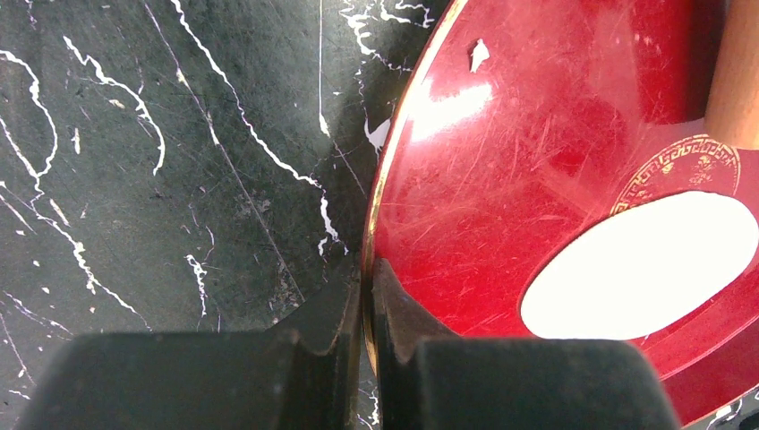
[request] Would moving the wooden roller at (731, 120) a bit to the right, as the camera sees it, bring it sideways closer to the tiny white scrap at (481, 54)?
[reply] no
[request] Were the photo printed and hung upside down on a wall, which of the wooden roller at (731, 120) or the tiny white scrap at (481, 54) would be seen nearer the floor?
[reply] the tiny white scrap
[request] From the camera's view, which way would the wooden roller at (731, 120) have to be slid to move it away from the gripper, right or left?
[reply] right
